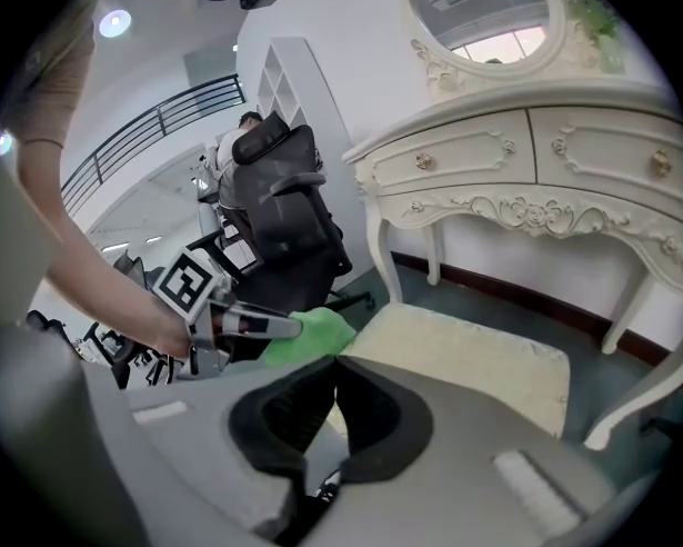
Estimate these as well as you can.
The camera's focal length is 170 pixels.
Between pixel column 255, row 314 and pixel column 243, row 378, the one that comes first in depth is pixel column 243, row 378.
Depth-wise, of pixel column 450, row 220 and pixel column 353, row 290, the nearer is pixel column 450, row 220.
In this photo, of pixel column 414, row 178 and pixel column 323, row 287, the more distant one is pixel column 323, row 287.
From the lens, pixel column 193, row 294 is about 0.145m away.
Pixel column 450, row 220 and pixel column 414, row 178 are 0.563m apart.
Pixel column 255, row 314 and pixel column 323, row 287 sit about 0.341m from each other.
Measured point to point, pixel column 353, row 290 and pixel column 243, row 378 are 1.131m apart.
